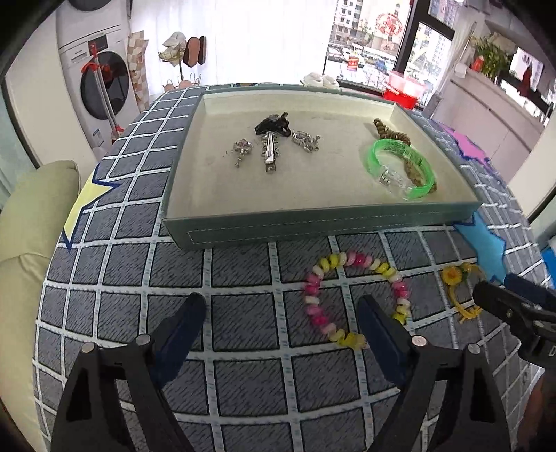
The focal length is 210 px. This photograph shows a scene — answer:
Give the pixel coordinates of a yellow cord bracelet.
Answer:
(459, 292)

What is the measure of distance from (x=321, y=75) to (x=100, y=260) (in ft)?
5.809

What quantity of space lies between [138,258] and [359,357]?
6.27 inches

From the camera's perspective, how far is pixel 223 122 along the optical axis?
0.230 metres

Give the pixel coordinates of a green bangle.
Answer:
(400, 167)

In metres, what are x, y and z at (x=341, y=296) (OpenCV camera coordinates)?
(0.039, 0.044, 0.124)

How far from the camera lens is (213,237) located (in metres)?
0.126

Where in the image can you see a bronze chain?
[391,134]

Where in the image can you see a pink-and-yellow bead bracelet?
(355,299)

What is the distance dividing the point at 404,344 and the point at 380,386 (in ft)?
0.189

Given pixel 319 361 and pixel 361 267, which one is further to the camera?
pixel 361 267

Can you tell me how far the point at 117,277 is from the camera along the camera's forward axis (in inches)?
4.65

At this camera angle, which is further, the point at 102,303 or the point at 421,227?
the point at 421,227

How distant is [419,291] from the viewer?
0.127 meters

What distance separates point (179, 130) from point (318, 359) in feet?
0.882

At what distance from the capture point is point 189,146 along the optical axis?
0.555ft

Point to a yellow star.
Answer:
(87, 202)

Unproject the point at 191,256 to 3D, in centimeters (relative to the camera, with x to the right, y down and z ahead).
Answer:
(-5.7, 1.9, 13.4)

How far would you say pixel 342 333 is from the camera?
104 mm

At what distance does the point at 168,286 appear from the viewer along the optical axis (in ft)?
0.392

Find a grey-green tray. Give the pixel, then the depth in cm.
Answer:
(313, 223), 12.9 cm

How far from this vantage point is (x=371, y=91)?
156.0 centimetres

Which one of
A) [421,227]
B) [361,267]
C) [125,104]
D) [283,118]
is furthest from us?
[125,104]
